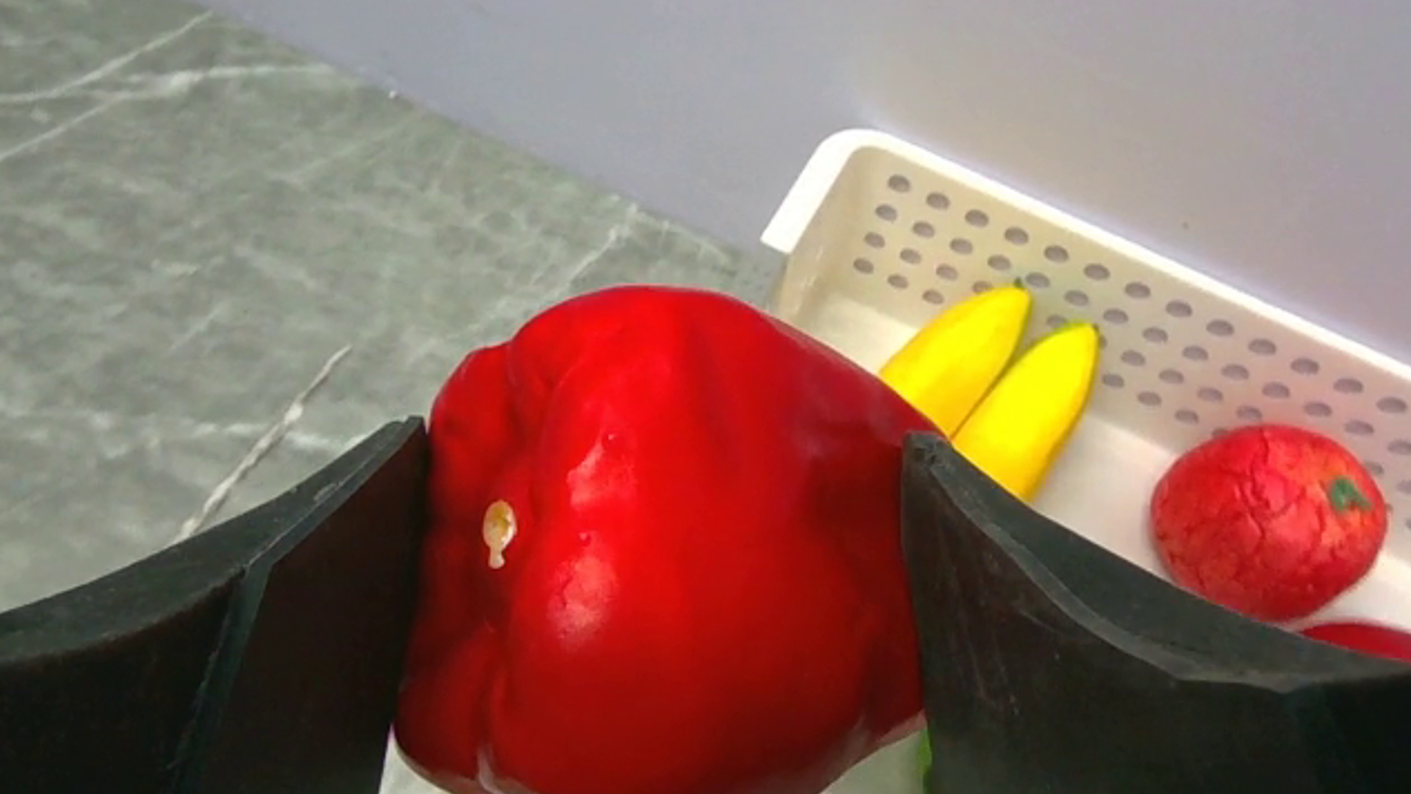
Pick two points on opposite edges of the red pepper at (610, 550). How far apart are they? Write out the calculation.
True size ~ 6.5 cm
Endpoints: (429, 530), (907, 585)
Size in the image = sqrt((907 - 429)**2 + (585 - 530)**2) = 481 px
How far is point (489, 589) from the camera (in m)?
0.115
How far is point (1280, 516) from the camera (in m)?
0.303
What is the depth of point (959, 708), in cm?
11.3
